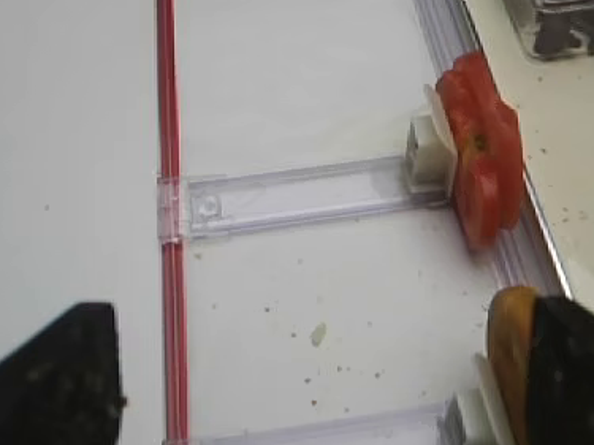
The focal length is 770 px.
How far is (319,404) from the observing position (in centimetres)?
35.8

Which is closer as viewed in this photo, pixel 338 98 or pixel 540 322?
pixel 540 322

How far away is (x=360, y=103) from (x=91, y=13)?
190mm

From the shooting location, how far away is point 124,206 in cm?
42.0

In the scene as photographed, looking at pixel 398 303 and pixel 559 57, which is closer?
pixel 398 303

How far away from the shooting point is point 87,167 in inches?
17.16

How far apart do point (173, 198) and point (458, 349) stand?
16.8 cm

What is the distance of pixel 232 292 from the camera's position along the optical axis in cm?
39.0

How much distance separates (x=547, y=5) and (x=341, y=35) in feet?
0.41

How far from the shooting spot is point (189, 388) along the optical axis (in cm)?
36.6

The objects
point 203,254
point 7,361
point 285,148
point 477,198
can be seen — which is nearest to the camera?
point 7,361

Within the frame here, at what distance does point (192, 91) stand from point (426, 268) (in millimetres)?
178

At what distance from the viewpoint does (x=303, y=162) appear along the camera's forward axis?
430mm

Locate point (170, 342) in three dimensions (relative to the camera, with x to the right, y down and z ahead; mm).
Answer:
(-60, 57, 378)

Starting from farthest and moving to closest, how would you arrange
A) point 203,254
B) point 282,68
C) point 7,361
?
point 282,68
point 203,254
point 7,361

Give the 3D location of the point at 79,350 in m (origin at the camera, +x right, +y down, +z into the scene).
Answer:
(-0.028, 0.017, 0.104)

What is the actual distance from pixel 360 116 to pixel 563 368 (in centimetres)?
34.9

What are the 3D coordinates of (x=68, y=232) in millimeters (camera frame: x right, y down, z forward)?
(-120, 5, 414)

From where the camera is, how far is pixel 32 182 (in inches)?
17.01

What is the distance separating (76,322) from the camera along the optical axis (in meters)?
0.11

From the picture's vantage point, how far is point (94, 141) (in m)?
0.45

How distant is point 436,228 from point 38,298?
204 millimetres

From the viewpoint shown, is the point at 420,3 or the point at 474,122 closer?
the point at 474,122
